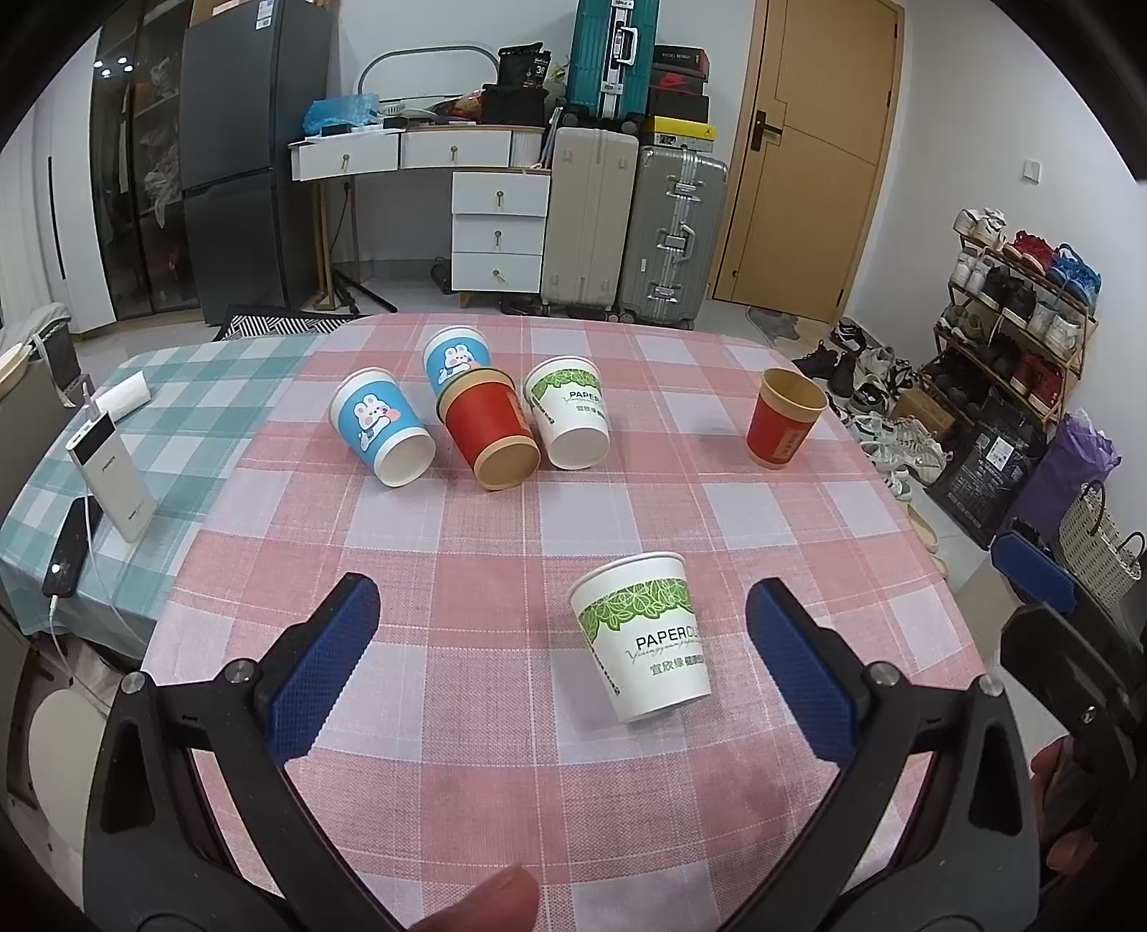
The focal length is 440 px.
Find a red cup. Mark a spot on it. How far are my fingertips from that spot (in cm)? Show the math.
Where the fingertips would meet: at (561, 566), depth ≈ 13.1 cm
Red cup: at (479, 409), depth ≈ 35.3 cm
Forward = object depth - fingertip depth = 35.3 - 13.1 = 22.2 cm
Right of the fingertips ≈ -6.7 cm
Down from the fingertips ≈ -6.8 cm
Straight-line distance = √(forward² + right² + down²) = √(22.2² + (-6.7)² + (-6.8)²) = 24.2 cm
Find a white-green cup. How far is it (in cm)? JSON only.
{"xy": [631, 606], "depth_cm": 22.5}
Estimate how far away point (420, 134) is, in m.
1.220
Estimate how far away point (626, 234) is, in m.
1.550
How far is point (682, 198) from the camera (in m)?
1.418
